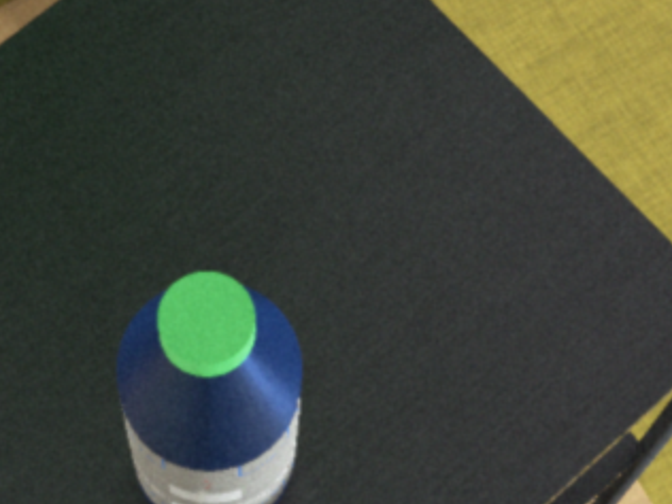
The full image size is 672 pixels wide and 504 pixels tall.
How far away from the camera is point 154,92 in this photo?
0.862 meters

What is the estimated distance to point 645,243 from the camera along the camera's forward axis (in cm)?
84.9

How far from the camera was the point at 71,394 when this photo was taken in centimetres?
81.8

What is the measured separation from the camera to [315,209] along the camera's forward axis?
2.781ft

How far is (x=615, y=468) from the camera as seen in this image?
1049 mm

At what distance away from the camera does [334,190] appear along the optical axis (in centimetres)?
85.1

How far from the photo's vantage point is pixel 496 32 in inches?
95.57

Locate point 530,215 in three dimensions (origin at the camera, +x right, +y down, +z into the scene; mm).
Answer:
(80, -15, 851)

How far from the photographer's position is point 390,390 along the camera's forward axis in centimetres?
82.4

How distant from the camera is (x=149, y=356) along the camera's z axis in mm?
664
